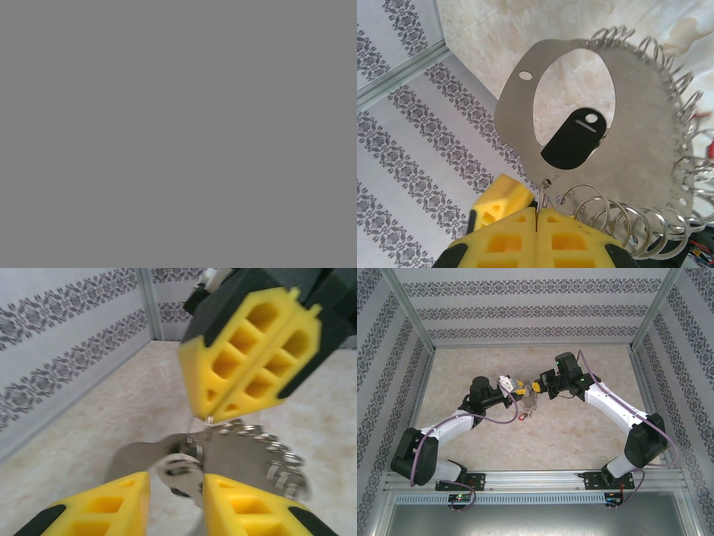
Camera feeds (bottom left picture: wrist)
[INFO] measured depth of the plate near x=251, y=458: 11.8 cm
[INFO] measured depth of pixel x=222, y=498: 7.0 cm
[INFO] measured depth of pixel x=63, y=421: 49.4 cm
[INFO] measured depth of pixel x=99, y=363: 64.2 cm
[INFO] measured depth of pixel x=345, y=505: 26.2 cm
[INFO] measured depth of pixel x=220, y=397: 9.9 cm
